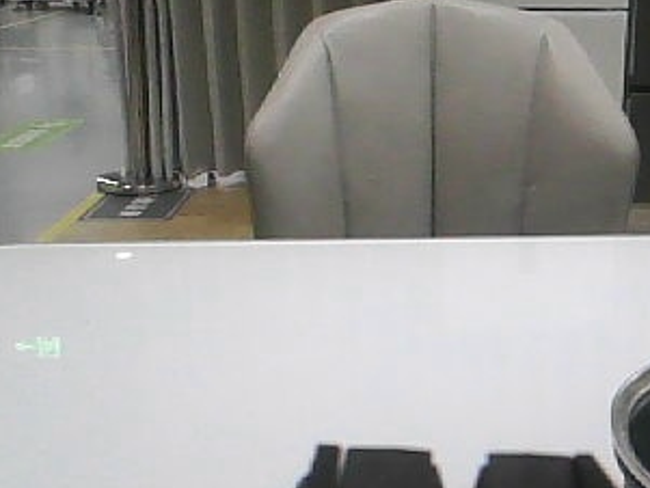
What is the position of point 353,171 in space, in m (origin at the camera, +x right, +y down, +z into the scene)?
(0.037, -0.094, 1.385)

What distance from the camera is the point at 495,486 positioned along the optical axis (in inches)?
4.30

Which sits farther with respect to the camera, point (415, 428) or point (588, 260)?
point (588, 260)

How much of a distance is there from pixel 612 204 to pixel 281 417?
31.34 inches

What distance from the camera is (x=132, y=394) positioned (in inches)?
25.18

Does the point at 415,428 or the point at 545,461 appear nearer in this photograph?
the point at 545,461

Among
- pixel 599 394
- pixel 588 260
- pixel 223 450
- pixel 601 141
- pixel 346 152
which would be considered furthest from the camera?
pixel 346 152

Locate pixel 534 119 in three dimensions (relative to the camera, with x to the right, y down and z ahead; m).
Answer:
(0.269, -0.161, 1.349)

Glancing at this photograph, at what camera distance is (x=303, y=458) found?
552 millimetres

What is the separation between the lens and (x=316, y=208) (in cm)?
134.7

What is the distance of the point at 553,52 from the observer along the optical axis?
1.352 m

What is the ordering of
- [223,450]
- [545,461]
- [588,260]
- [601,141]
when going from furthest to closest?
1. [601,141]
2. [588,260]
3. [223,450]
4. [545,461]

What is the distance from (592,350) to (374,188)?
2.448 feet

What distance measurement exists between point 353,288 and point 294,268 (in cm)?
6.8

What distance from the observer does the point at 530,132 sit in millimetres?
1354

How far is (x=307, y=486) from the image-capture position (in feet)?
0.358

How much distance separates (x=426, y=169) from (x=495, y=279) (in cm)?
61.5

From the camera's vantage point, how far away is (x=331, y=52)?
1380 mm

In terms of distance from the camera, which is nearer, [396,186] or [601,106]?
[601,106]

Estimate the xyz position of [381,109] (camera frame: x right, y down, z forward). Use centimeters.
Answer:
(7.3, -17.6, 139.1)

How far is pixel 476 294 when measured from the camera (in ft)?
2.557

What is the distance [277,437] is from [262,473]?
4.0 centimetres

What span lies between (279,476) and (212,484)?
3.3 centimetres
